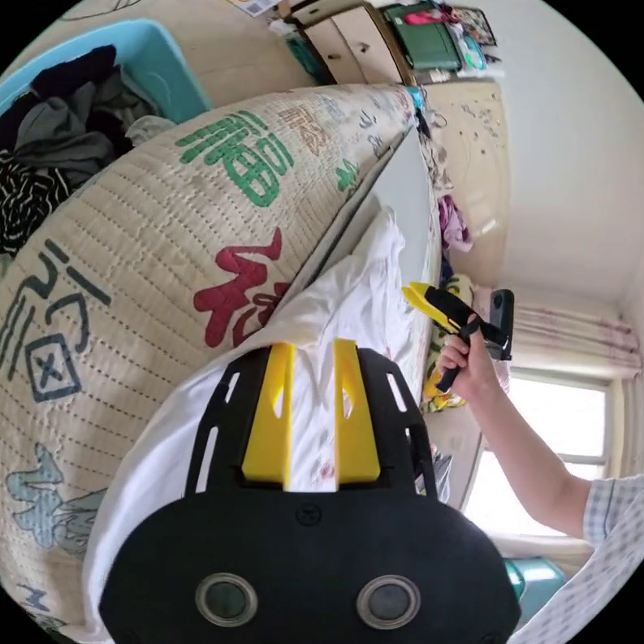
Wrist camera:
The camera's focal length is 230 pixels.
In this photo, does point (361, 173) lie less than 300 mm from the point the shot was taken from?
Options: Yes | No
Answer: No
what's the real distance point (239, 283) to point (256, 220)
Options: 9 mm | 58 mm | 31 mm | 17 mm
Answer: 58 mm
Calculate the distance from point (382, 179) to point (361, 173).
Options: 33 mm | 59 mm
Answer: 59 mm
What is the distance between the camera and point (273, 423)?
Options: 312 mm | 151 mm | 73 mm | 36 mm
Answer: 73 mm
